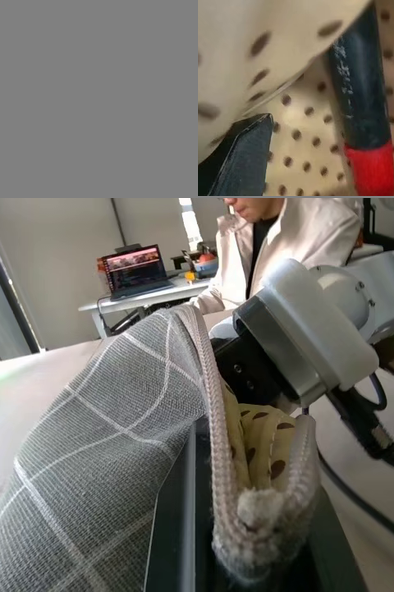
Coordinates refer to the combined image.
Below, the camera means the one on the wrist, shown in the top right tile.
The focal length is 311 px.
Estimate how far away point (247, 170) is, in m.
0.077
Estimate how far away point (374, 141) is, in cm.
10.9
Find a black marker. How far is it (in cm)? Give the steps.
Pixel: (358, 107)
Opposite edges: (339, 108), (386, 103)
Apparent span = √((386 - 339)² + (108 - 103)²) = 47 px
Physical span ≈ 1.6 cm
Distance from the camera = focal length × physical span / apparent span = 311 × 1.6 / 47 = 10.6 cm
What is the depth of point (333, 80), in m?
0.101
